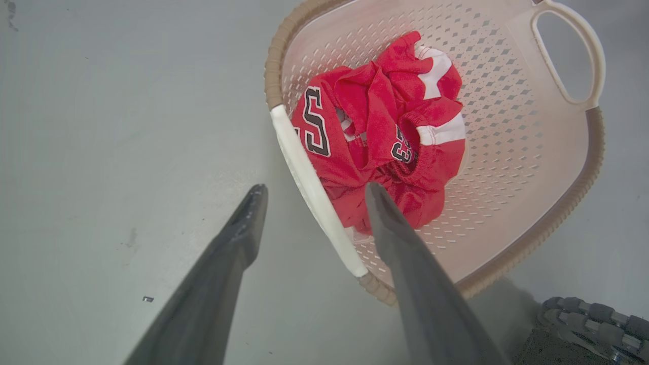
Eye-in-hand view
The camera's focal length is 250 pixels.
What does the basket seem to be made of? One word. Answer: Plastic
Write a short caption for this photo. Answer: A gripper reaches over a pale basket holding crumpled red clothing.
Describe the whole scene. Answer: A light-colored basket with a perforated inside and a looped handle sits on a plain gray surface, with crumpled red and white clothing inside it. Two dark gripper fingers reach in from the bottom of the view. A dark object with a ridged, curved part is partly visible in the lower right corner.
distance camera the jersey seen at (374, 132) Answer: Roughly 0.274 m.
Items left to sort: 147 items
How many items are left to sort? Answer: 147 items
